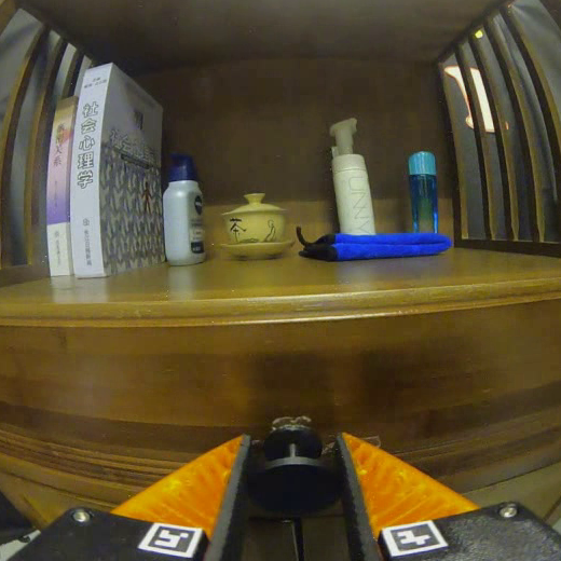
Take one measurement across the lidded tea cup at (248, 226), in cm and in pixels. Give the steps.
Real span ≈ 6.7 cm
Edges: (225, 227), (286, 225)
Apparent span = √((286 − 225)² + (227 − 225)²) = 61 px
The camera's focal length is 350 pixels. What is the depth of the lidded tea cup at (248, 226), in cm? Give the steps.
Depth = focal length × real span / apparent span = 350 × 6.7 / 61 = 38.4 cm
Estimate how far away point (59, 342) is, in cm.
14.8
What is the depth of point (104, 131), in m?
0.261
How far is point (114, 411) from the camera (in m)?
0.153
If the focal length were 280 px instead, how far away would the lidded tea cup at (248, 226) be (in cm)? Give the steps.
Depth = focal length × real span / apparent span = 280 × 6.7 / 61 = 30.8 cm
